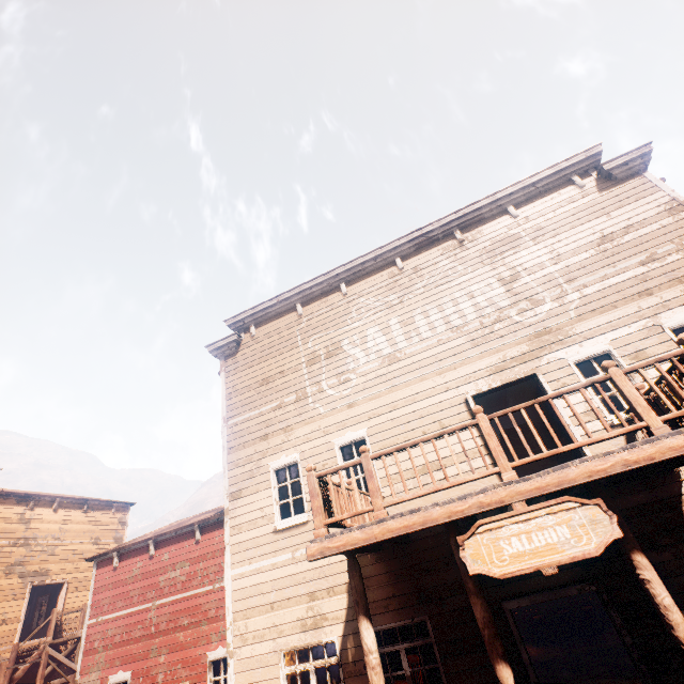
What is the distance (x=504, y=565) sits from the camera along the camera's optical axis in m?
4.13

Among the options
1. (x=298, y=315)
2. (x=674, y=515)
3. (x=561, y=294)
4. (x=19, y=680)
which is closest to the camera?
(x=674, y=515)

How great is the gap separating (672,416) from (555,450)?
1.42 metres

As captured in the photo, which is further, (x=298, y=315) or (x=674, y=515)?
(x=298, y=315)

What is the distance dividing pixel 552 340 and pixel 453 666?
701 cm

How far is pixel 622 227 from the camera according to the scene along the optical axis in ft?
29.3

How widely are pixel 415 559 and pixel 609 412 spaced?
11533 mm

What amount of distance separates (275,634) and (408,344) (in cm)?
756

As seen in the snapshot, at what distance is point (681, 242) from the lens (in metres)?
8.20

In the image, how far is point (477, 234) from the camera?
10555 mm

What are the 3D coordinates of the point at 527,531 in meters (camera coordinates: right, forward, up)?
(2.28, 4.20, -2.33)

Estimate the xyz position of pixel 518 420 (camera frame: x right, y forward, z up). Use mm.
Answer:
(6865, 13273, -3049)

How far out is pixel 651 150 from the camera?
30.6 feet

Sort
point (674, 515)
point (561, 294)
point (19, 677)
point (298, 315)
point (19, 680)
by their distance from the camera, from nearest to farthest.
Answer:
1. point (674, 515)
2. point (561, 294)
3. point (298, 315)
4. point (19, 677)
5. point (19, 680)

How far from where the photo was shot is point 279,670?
7281mm

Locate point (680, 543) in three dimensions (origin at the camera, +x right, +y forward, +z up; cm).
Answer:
(588, 594, -350)

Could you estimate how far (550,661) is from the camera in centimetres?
1005

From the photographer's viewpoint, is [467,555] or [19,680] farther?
[19,680]

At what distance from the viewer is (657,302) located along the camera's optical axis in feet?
25.5

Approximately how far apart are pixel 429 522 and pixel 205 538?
1101cm

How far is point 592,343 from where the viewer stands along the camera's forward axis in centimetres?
791

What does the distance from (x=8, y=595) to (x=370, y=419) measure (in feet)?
63.1
